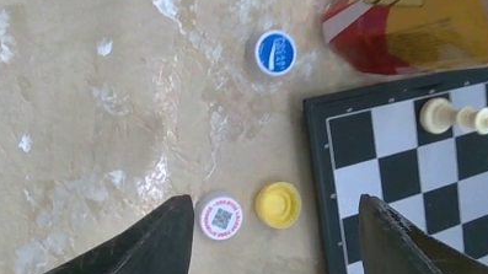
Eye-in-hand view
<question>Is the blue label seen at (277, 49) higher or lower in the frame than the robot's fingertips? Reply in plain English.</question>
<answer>The blue label seen at (277, 49) is higher in the frame.</answer>
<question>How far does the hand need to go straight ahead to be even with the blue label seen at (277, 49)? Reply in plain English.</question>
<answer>6.5 inches ahead.</answer>
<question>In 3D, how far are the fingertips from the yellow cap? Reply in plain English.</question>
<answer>Around 7.3 inches to the yellow cap.</answer>
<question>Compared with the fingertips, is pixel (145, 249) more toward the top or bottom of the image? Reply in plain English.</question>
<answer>Pixel (145, 249) is nearer the bottom of the image than the fingertips.</answer>
